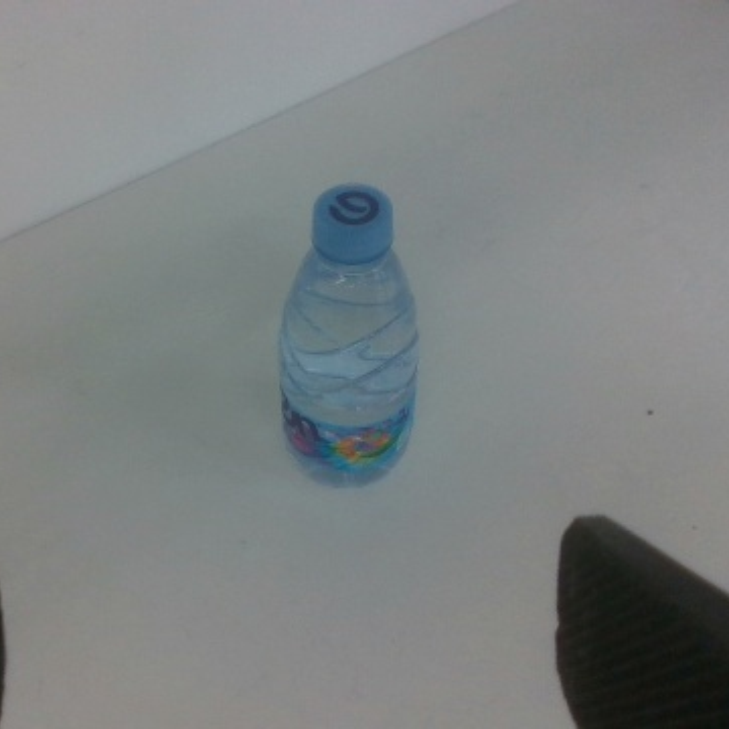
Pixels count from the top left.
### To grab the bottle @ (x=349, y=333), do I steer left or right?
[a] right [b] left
[a] right

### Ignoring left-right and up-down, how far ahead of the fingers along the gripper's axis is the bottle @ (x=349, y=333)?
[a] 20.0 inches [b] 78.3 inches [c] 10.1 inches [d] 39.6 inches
[c] 10.1 inches

